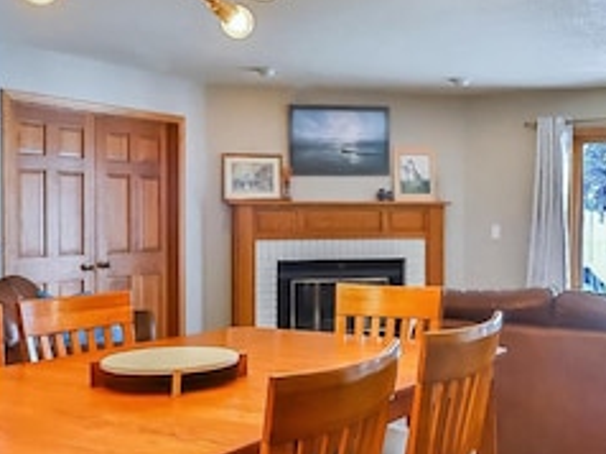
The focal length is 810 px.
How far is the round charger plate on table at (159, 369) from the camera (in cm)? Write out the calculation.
Edges: (91, 373), (245, 366)
Physical span ≈ 34.5 cm
Span in the image = sqrt((245 - 91)^2 + (373 - 366)^2) = 154 px
Distance from the camera = focal length * physical span / span in the image = 810 * 34.5 / 154 = 181.5 cm
